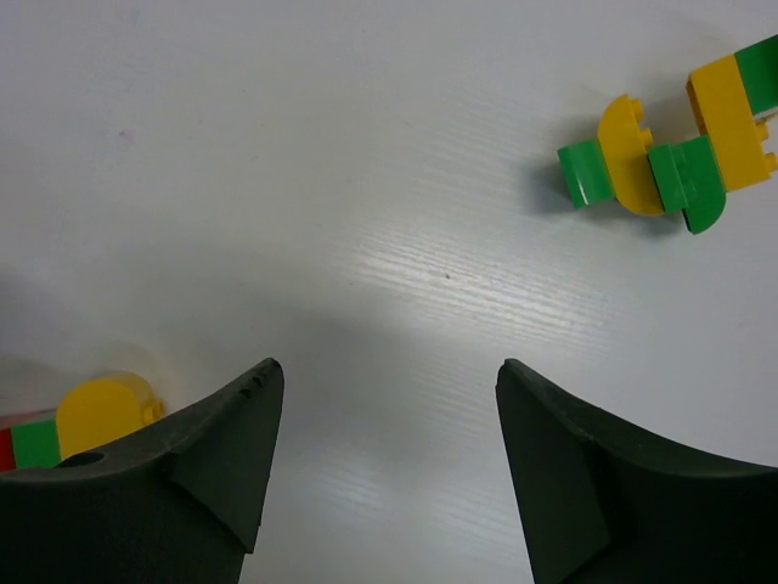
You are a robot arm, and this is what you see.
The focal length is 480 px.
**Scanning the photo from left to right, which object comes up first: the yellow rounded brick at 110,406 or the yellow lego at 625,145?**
The yellow rounded brick

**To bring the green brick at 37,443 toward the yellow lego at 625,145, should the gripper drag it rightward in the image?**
Yes

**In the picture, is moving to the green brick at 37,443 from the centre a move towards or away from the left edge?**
Towards

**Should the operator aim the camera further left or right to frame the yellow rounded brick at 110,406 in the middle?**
Left

